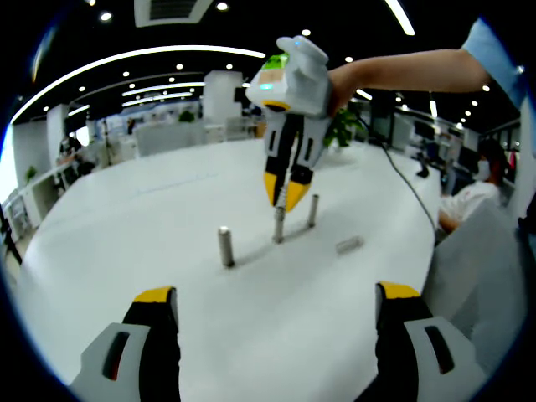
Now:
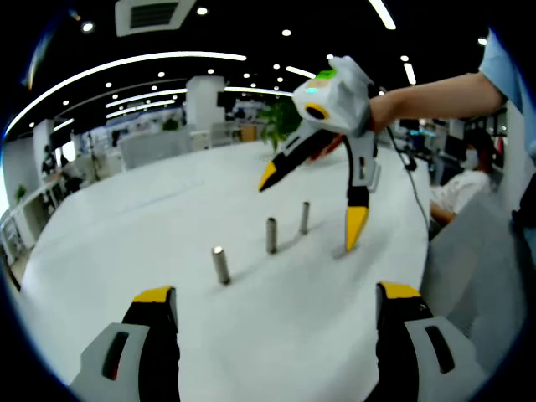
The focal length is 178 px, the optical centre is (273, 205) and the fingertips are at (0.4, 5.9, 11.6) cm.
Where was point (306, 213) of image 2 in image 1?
[314, 205]
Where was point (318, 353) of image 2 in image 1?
[316, 345]
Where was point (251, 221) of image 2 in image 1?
[259, 211]
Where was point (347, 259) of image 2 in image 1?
[352, 254]
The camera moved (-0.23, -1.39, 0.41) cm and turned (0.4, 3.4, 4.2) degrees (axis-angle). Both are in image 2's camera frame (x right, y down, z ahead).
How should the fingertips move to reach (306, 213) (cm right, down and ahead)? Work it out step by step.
Same point in image 1: (314, 205)
Lens distortion: small
With the camera's turn undone = (314, 205) rotated by (-0.4, -3.4, -4.2) degrees = (303, 204)
Shift in y = 204 - 213 = -9 px, too small to triangulate
Depth ≈ 28.4 cm
Right of the camera = (x - centre x) * depth / focal length = (306 - 273) * 28.4 / 178 = 5.3 cm
Down from the camera = (y - centre y) * depth / focal length = (213 - 205) * 28.4 / 178 = 1.3 cm
Offset = (right, down, depth) - fingertips = (5.3, 1.3, 28.4) - (0.4, 5.9, 11.6) = (4.9, -4.6, 16.8) cm
Between the fingers? no
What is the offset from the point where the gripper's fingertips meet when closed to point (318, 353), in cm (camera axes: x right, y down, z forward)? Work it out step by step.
Same point in image 1: (316, 345)
Lens distortion: too large to triangulate
Depth ≈ 12.6 cm
Right of the camera ≈ 4.5 cm
Down from the camera ≈ 14.5 cm
Offset = (right, down, depth) - fingertips = (4.5, 14.5, 12.6) - (0.4, 5.9, 11.6) = (4.1, 8.6, 1.0) cm
Between the fingers? no
